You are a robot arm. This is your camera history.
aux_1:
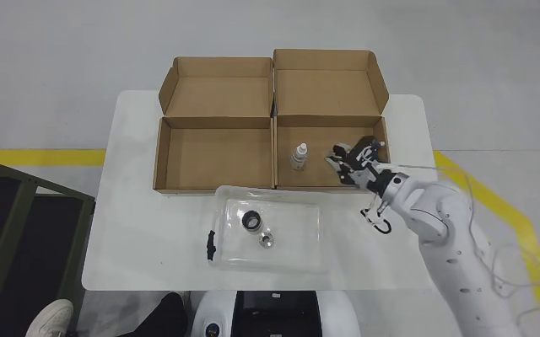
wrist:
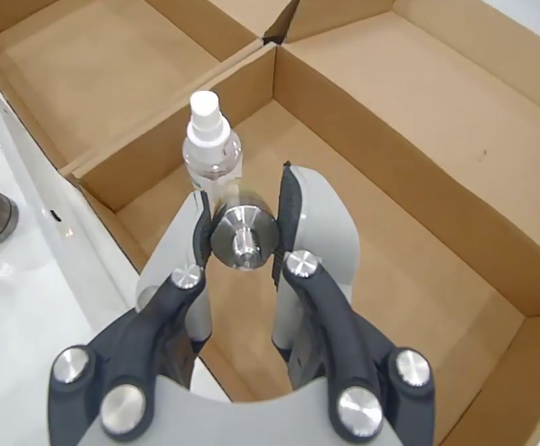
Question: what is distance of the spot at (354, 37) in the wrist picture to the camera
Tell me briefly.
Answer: 30.6 cm, roughly.

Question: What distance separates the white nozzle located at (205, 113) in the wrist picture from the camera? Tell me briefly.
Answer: Roughly 16.1 cm.

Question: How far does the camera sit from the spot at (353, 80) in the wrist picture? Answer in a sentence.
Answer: Its depth is about 26.5 cm.

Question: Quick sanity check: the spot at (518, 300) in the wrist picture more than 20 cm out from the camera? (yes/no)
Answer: Yes.

